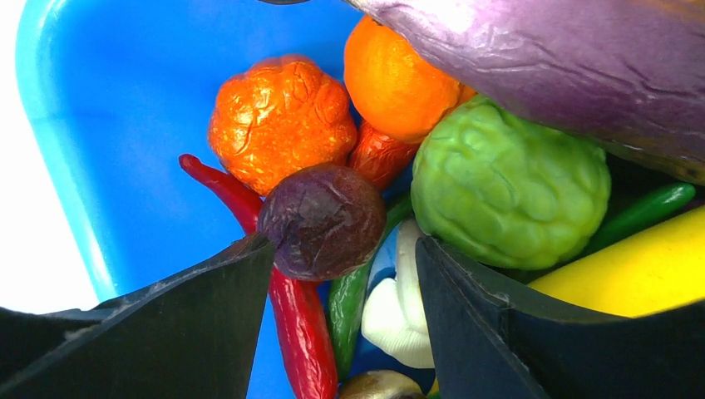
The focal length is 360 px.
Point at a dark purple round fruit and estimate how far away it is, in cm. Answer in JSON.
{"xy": [322, 215], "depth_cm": 15.5}
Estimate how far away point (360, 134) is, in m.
0.200
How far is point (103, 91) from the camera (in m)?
0.139
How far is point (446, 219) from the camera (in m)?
0.126
